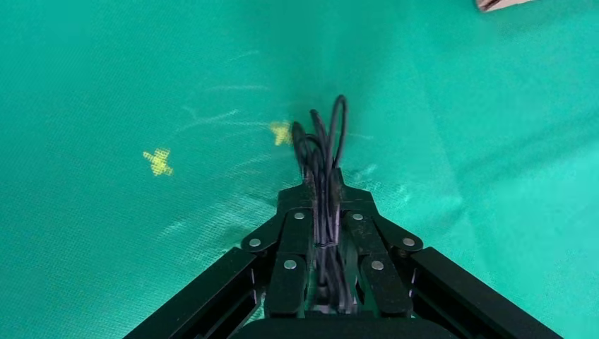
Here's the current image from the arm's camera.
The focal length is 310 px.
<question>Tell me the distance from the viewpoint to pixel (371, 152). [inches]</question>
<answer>7.4 in</answer>
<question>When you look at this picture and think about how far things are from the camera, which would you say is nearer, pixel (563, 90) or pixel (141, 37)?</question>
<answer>pixel (141, 37)</answer>
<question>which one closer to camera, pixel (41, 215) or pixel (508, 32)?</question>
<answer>pixel (41, 215)</answer>
